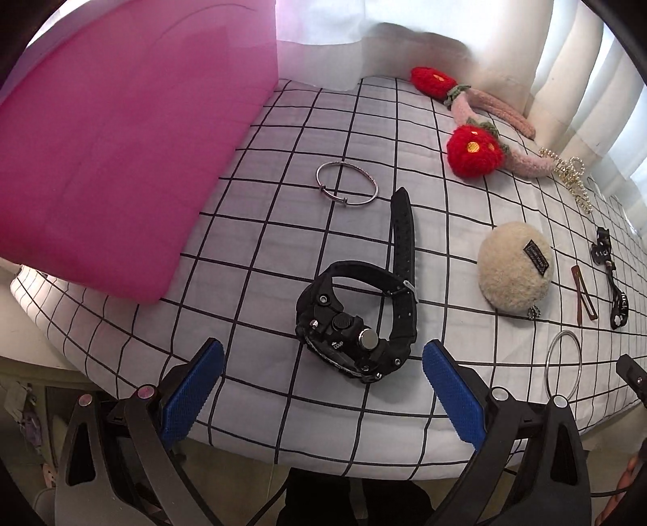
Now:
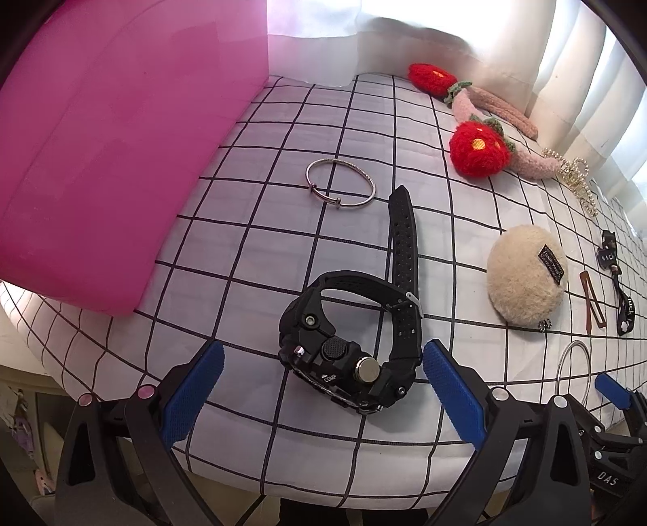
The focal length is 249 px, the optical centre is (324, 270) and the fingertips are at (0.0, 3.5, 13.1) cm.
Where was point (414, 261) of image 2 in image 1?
[412, 254]
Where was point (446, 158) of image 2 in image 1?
[444, 159]
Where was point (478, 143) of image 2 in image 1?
[472, 146]
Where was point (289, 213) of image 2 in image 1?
[301, 211]
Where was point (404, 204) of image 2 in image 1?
[403, 203]
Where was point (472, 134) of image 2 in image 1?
[467, 138]
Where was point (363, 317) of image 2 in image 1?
[367, 302]
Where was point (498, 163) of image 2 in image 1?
[491, 165]
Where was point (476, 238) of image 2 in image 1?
[469, 233]
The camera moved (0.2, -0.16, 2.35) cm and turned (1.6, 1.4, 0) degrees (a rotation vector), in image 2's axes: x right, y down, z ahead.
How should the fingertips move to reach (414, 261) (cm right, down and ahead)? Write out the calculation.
Match in image 1: (412, 254)
Lens distortion: small
With the camera's turn undone = (412, 254) rotated by (-1.6, -1.4, 0) degrees = (405, 261)
Disparity in x = 405 − 414 = -9 px, too small to triangulate
Estimated depth ≈ 13.6 cm
Right of the camera ≈ 5.2 cm
Down from the camera ≈ -0.5 cm
From the fingertips = (right, down, depth) − fingertips = (5.2, -0.5, 13.6) − (0.0, 3.5, 13.1) = (5.2, -4.0, 0.5) cm
Would closing now pinch that exact spot? no
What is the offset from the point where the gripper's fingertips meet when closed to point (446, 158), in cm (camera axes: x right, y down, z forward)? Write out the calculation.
Match in image 1: (444, 159)
Lens distortion: large, but it mostly cancels out here
With the camera's turn undone = (444, 159) rotated by (-1.6, -1.4, 0) degrees = (435, 168)
Disparity in x = 435 − 446 = -11 px
Pixels from centre = 435 − 324 = 111 px
Depth = (focal length × move right − pixels from centre × move ahead) ÷ disparity = (249 × 0.2 − 111 × 2.35) ÷ (-11) = (49.8 − 260.85) ÷ (-11) = -211.05 ÷ (-11) = 19.2 cm
Right of the camera ≈ 11.3 cm
Down from the camera ≈ -10.4 cm
From the fingertips = (right, down, depth) − fingertips = (11.3, -10.4, 19.2) − (0.0, 3.5, 13.1) = (11.3, -13.9, 6.1) cm
Would closing now pinch that exact spot? no
